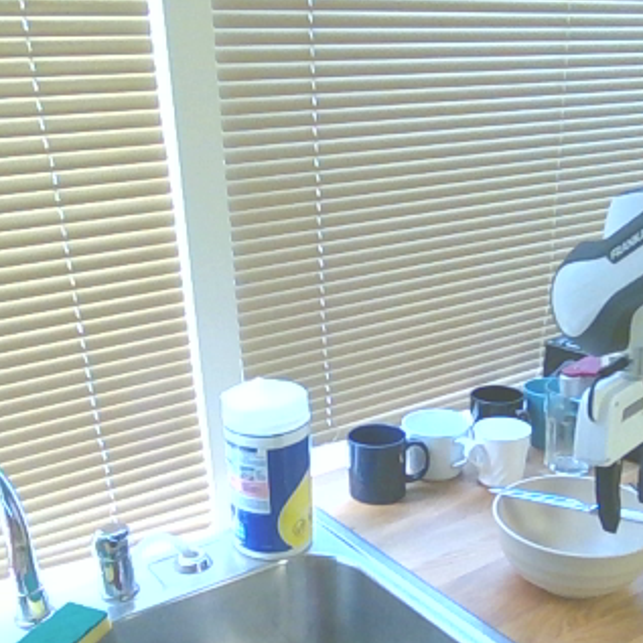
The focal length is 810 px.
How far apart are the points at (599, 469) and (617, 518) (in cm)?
6.1
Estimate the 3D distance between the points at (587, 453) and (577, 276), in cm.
19.6
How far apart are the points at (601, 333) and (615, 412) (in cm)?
13.8
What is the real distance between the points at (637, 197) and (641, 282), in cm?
17.8
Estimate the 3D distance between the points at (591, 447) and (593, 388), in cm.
5.9
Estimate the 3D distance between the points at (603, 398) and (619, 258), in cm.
18.4
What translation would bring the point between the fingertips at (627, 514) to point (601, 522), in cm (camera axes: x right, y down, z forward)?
-4.0, 0.6, -2.8
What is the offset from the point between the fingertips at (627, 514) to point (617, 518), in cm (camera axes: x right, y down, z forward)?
-2.8, 0.0, -4.3
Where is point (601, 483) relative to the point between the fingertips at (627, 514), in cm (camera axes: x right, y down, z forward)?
-5.0, -3.6, -5.4
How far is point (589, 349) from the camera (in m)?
0.690
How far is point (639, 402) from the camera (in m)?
0.815
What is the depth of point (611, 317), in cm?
64.9
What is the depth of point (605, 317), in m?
0.653
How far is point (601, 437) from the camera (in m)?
0.774
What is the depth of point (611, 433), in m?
0.781
